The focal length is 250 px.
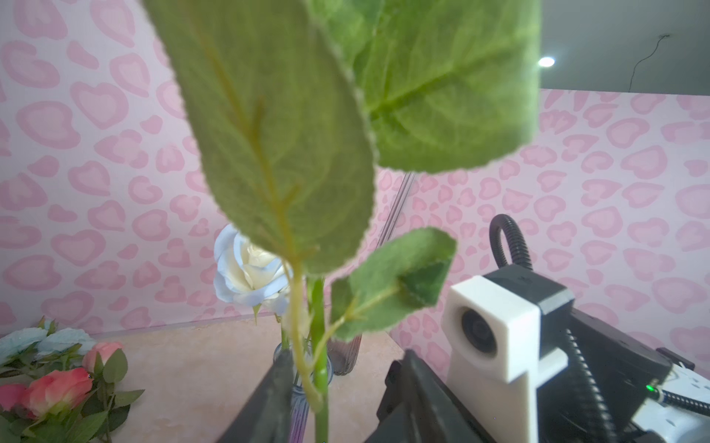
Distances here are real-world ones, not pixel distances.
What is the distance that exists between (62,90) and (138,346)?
487mm

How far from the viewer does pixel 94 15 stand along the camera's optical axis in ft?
1.331

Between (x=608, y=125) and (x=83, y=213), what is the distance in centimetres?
122.6

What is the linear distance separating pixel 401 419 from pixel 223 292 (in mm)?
137

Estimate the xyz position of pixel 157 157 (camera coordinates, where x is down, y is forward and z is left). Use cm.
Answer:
(-12.6, 52.1, 39.4)

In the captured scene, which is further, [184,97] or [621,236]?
[621,236]

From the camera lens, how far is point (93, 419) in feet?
1.178

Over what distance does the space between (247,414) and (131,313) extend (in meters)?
0.734

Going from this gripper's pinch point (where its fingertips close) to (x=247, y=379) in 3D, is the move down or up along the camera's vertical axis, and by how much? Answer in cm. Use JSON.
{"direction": "down", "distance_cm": 29.6}

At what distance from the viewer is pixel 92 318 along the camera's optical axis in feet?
1.797

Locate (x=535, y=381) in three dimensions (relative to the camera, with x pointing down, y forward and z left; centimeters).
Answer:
(6.5, 10.7, -8.2)

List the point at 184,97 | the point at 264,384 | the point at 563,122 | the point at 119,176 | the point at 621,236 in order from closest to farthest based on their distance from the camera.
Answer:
the point at 184,97
the point at 264,384
the point at 119,176
the point at 621,236
the point at 563,122

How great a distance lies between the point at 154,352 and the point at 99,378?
0.116 metres

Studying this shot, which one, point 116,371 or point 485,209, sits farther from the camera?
point 485,209

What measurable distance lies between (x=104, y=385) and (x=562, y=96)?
1.255 metres

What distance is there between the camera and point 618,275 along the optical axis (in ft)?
1.987

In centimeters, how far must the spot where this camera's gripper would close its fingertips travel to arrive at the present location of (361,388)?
70.0

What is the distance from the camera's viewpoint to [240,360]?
0.620 metres

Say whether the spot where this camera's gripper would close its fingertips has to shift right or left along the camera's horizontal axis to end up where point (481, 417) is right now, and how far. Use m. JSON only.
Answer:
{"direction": "right", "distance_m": 0.073}

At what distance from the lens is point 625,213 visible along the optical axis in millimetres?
609

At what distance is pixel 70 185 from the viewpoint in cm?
45.5

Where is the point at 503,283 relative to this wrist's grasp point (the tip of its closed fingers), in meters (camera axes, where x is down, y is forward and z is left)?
(-0.023, 0.024, -0.076)

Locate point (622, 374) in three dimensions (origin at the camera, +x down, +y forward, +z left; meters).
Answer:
(0.080, 0.139, -0.155)

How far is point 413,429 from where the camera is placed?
0.080 meters

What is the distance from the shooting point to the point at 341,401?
623mm

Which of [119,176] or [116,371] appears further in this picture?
[119,176]

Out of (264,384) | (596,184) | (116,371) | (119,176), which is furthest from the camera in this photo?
(596,184)
